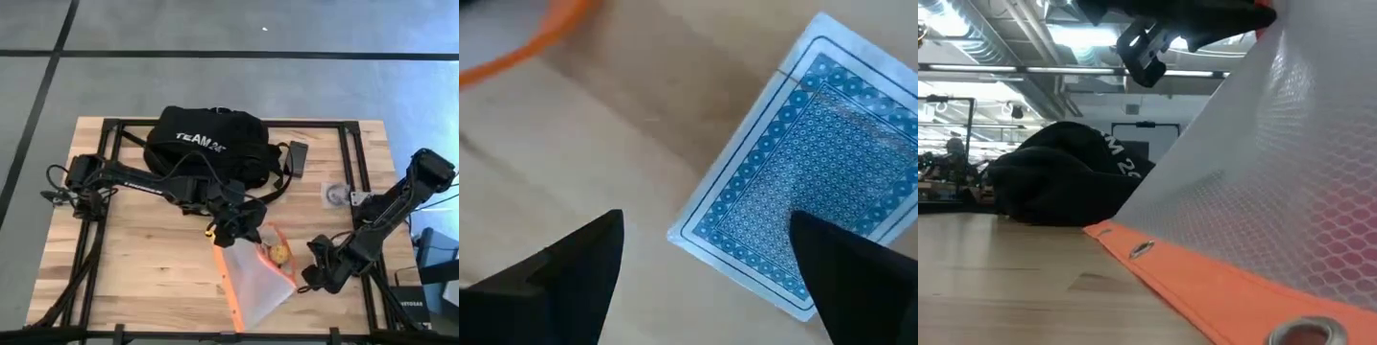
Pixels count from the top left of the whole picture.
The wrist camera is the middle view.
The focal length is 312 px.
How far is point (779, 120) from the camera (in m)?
0.12
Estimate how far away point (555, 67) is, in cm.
12.5
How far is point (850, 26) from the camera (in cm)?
10.3
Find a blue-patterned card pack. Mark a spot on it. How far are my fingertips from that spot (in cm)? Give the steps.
Where the fingertips would meet: pixel (712, 226), depth: about 10.9 cm
Blue-patterned card pack: pixel (826, 164), depth: about 11.9 cm
Ahead = object depth - fingertip depth = 11.9 - 10.9 = 1.0 cm
Right of the fingertips: about 4.5 cm
Down from the fingertips: about -2.2 cm
Distance = sqrt(ahead^2 + right^2 + down^2) = sqrt(1.0^2 + 4.5^2 + (-2.2)^2) = 5.1 cm
